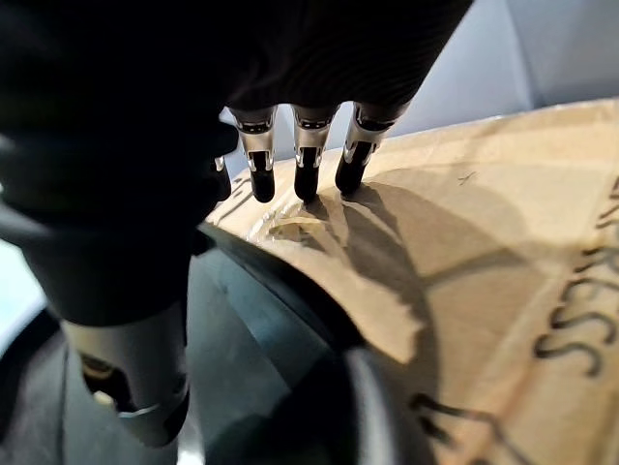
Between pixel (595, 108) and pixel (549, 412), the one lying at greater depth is pixel (595, 108).
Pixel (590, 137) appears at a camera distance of 4.7 inches.
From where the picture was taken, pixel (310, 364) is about 4.1 inches away.
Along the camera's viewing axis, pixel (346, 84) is 3.1 inches out.
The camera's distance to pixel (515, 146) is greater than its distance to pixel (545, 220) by 1.4 inches.
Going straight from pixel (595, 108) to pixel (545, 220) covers 2.8 inches.
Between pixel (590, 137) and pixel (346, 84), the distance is 4.3 inches.
